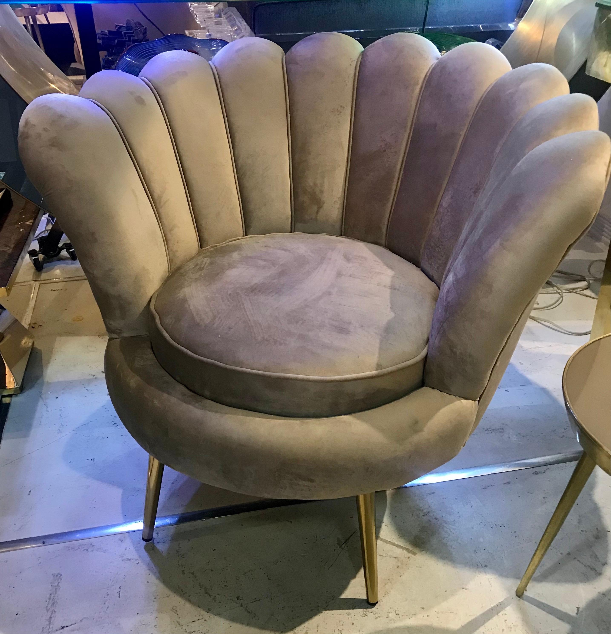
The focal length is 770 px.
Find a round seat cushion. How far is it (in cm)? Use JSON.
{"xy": [294, 324], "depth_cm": 141.6}
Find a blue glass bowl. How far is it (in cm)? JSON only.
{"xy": [165, 44], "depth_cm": 201.4}
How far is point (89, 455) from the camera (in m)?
1.790
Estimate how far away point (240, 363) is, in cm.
137.7
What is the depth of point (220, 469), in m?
1.385
